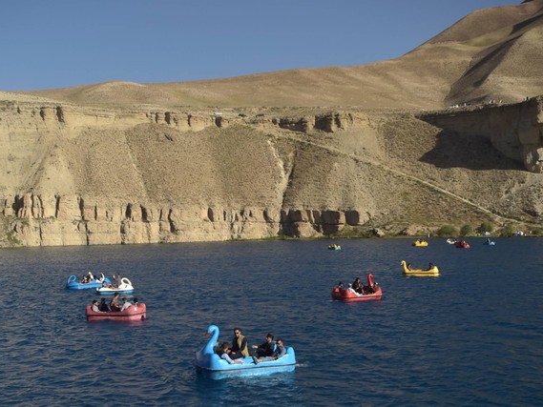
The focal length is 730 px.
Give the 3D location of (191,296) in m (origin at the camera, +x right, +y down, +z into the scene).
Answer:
(-4.93, 5.76, 44.90)

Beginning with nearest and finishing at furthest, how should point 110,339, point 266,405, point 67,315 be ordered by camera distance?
point 266,405
point 110,339
point 67,315

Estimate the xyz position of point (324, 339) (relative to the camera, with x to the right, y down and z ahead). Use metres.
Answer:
(2.28, 5.81, 30.98)

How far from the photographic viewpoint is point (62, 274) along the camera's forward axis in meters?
59.0

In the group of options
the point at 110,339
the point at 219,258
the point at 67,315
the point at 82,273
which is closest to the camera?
the point at 110,339

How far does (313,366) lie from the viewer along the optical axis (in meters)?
26.5

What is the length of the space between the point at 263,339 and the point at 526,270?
30.7m

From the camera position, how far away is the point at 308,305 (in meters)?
40.5

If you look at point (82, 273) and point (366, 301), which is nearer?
point (366, 301)

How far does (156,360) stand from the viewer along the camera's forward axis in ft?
91.4

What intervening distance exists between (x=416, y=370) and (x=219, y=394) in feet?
23.3

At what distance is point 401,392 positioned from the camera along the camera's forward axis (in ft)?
76.0

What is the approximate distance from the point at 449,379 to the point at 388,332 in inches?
315

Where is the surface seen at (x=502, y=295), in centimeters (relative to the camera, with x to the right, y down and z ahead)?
(1332, 534, 4179)

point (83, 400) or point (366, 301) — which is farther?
point (366, 301)

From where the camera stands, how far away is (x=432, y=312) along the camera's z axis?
37.2 m

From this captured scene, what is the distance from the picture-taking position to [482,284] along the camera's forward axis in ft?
155

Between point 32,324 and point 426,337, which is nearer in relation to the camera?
point 426,337

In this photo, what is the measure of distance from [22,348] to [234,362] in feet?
34.7

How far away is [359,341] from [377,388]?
273 inches

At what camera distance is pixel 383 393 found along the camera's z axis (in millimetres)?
23054

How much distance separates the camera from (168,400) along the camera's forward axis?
22.8 m

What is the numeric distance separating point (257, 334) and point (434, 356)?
8.13 meters
